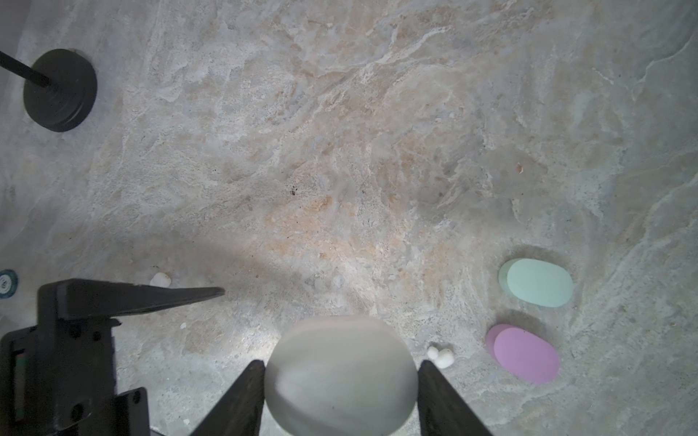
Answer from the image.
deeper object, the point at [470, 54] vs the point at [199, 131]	point at [199, 131]
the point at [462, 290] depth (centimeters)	27.4
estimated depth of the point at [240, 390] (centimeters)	7.5
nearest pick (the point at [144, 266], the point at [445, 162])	point at [445, 162]
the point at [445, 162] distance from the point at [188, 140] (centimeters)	34.3
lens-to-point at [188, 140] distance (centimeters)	34.1
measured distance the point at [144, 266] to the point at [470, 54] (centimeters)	49.2
